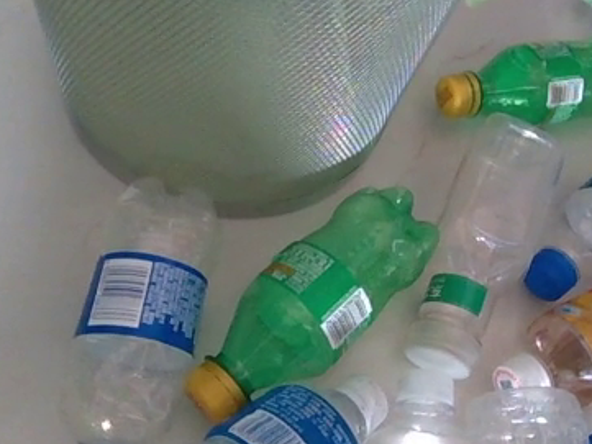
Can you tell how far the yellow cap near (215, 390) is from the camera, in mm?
304 mm.

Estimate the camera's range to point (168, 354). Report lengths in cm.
29.9 cm.

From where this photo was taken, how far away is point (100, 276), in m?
0.313 m.

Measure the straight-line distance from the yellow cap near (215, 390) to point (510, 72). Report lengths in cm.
29.1 cm.

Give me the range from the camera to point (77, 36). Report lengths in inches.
12.0 in.

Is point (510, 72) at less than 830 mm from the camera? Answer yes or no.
Yes.

